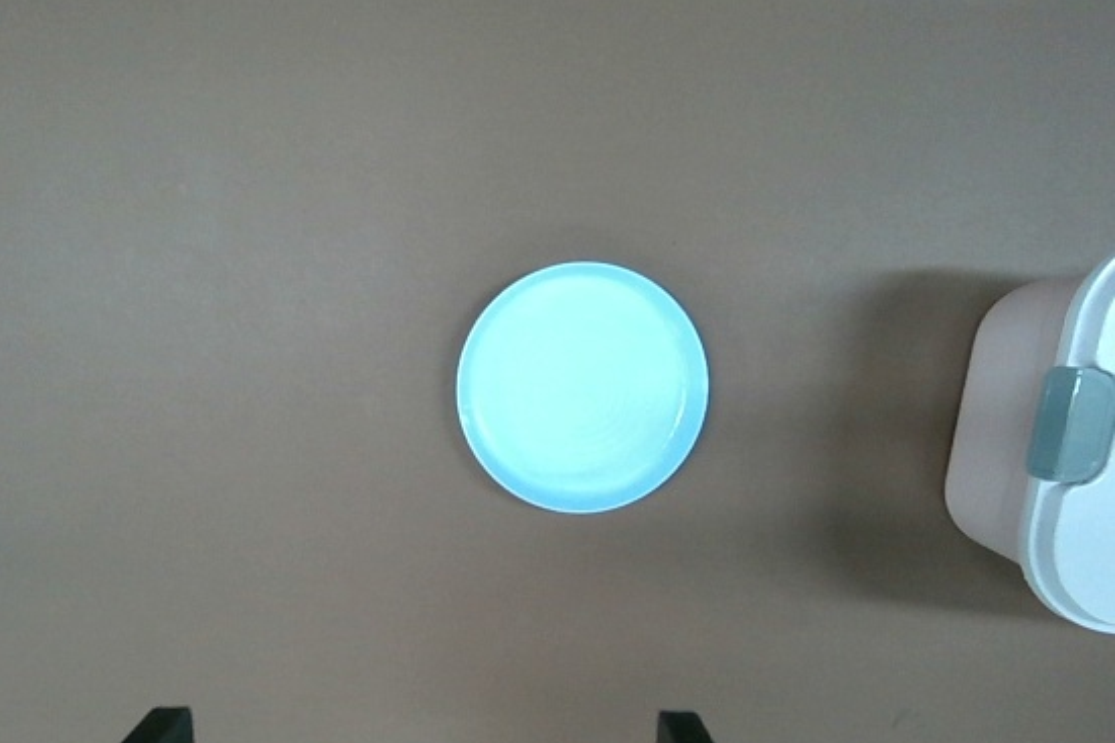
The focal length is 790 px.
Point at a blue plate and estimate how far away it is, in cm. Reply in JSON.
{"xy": [581, 367], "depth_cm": 59.2}
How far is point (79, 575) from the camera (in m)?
0.633
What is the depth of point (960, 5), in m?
0.551
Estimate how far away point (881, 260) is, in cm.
57.8
